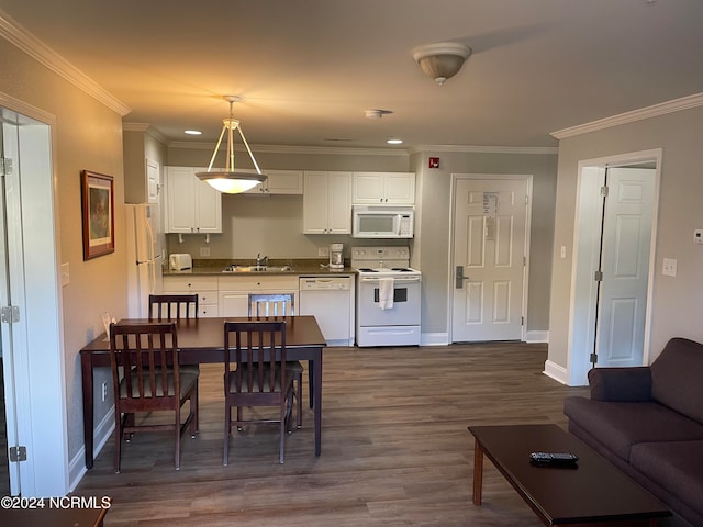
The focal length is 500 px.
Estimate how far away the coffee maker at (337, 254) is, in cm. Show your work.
Opposite edges: (336, 243), (336, 269)
Actual size across the line of sight: about 33.7 cm
Size in the image = 269 - 243 = 26 px
Depth = focal length * actual size / size in the image = 500 * 33.7 / 26 = 648.1 cm
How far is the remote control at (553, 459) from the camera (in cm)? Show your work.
Opposite edges: (529, 457), (578, 460)
Actual size across the line of sight: about 24.0 cm
Size in the image = sqrt((578 - 529)^2 + (460 - 457)^2) = 49 px
Depth = focal length * actual size / size in the image = 500 * 24.0 / 49 = 244.9 cm
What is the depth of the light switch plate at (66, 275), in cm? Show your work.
Opposite edges: (65, 262), (65, 286)
Actual size across the line of sight: about 13.5 cm
Size in the image = 286 - 262 = 24 px
Depth = focal length * actual size / size in the image = 500 * 13.5 / 24 = 281.2 cm
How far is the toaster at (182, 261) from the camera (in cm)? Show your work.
Opposite edges: (168, 262), (192, 262)
Actual size across the line of sight: about 27.7 cm
Size in the image = 192 - 168 = 24 px
Depth = focal length * actual size / size in the image = 500 * 27.7 / 24 = 577.1 cm
